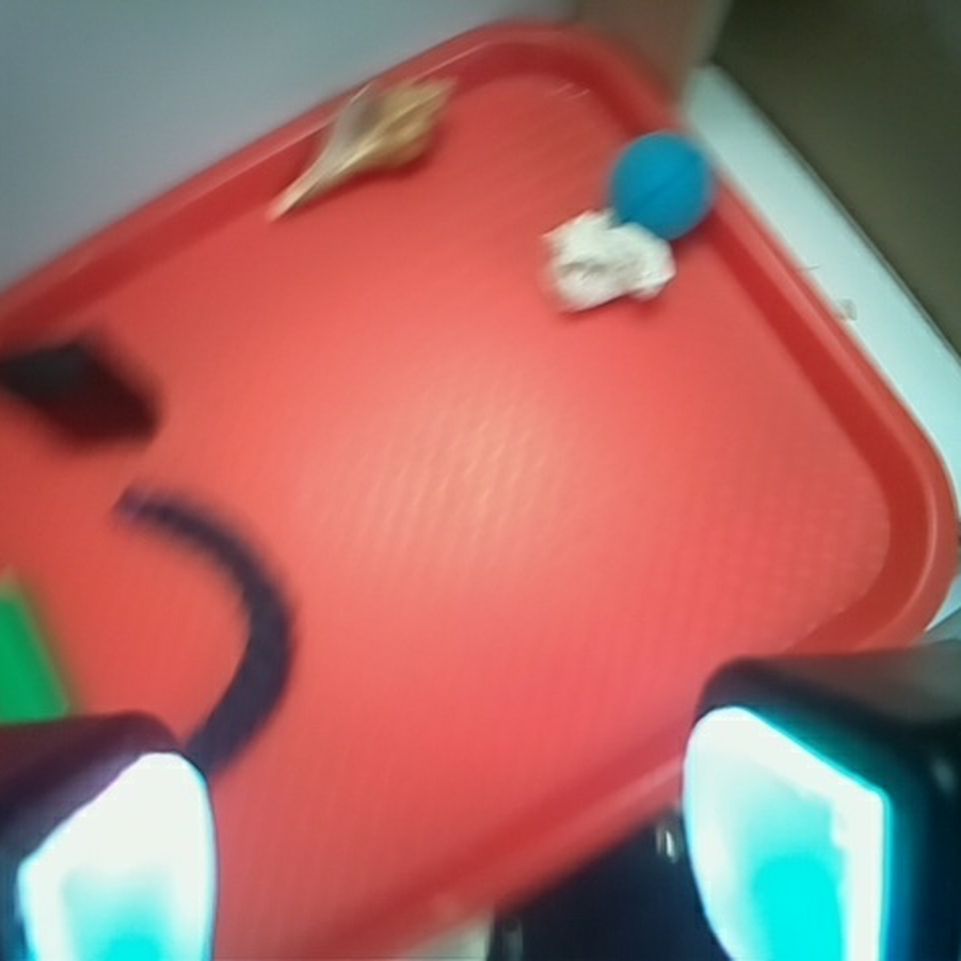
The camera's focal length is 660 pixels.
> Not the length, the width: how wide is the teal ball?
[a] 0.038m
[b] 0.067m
a
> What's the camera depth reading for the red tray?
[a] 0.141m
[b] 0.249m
b
